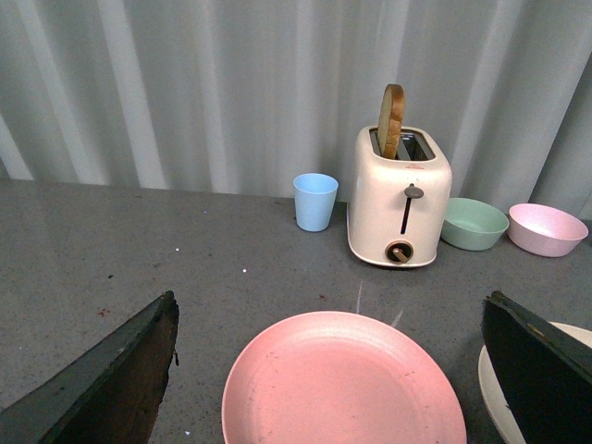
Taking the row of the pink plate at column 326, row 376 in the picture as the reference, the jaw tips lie above it.
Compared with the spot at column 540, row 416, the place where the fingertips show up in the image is higher.
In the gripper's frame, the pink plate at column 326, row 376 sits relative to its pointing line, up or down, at 27.2cm down.
